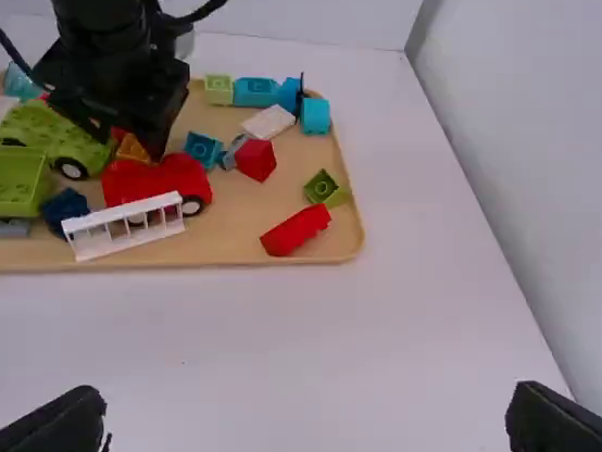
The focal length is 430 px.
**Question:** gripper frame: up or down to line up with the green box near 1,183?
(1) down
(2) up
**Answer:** (1) down

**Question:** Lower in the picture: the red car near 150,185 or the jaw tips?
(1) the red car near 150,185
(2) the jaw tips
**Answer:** (2) the jaw tips

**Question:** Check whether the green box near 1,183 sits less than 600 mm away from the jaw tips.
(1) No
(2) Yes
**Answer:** (2) Yes

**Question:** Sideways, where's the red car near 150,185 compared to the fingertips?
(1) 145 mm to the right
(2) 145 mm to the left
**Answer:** (2) 145 mm to the left

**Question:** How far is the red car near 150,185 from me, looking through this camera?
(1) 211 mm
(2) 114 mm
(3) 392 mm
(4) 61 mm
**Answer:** (3) 392 mm

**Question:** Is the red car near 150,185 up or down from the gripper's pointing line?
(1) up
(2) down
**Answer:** (2) down

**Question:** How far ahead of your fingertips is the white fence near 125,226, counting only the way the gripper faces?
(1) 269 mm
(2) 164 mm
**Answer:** (1) 269 mm

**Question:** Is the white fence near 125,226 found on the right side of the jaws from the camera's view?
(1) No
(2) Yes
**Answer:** (1) No

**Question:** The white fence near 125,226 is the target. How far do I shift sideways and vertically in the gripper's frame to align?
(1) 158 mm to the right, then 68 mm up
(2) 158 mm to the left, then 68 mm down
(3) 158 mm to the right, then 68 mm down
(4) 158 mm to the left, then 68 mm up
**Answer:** (2) 158 mm to the left, then 68 mm down

